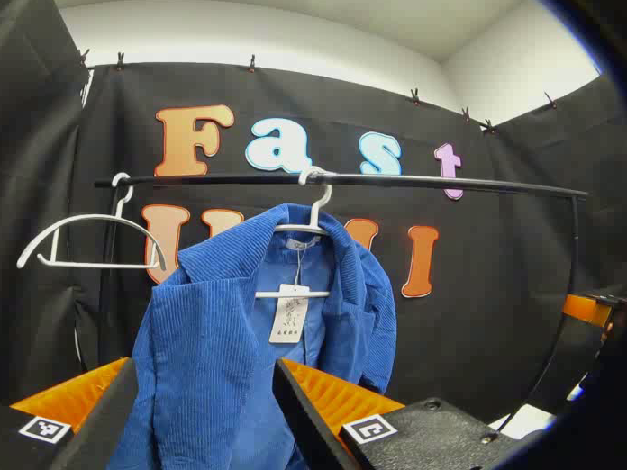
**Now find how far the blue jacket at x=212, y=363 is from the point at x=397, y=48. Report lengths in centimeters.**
307.5 centimeters

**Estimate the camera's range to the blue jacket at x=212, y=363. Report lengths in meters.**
0.249 meters

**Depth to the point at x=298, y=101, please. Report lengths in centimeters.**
108.3 centimeters

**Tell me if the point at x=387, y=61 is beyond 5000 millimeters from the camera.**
no

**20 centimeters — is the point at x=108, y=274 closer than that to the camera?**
no

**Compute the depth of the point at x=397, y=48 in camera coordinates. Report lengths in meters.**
2.184 meters

